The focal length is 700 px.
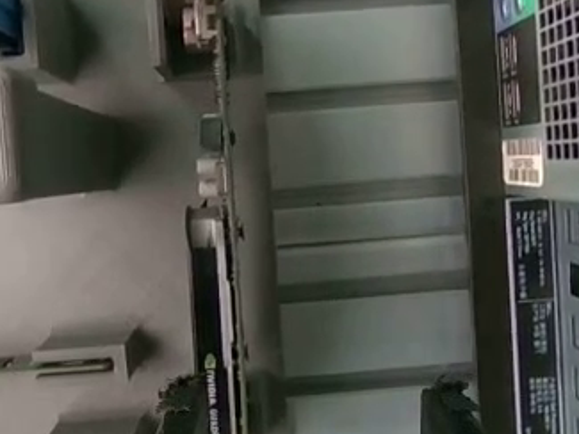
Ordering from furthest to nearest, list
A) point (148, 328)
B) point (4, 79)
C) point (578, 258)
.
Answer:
point (148, 328)
point (578, 258)
point (4, 79)

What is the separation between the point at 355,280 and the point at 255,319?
0.04 meters

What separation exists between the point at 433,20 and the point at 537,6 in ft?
0.19

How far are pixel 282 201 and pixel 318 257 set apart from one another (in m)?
0.03

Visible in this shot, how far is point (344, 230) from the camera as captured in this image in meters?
0.29

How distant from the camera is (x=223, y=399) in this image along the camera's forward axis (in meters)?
0.21

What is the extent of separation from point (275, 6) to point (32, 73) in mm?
100

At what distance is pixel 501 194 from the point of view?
10.89 inches

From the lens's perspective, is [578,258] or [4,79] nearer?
[4,79]

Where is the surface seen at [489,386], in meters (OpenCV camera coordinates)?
(0.080, 0.068, 0.285)

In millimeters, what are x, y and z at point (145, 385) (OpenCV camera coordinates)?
(-59, 68, 286)

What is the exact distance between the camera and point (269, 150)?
28.8 cm

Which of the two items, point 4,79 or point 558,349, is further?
point 558,349

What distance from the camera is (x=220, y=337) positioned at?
0.21 meters

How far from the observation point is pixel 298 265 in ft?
0.96

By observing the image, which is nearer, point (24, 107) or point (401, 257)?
point (24, 107)

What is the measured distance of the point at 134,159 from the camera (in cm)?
28.0

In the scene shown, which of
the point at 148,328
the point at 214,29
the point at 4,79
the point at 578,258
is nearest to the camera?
the point at 4,79

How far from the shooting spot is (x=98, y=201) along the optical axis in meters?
0.28

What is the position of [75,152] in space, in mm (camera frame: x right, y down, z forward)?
(-64, -19, 208)

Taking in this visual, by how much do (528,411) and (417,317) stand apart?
5.7cm

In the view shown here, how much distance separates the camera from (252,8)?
279 millimetres

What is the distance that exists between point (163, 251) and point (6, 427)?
9.7 centimetres
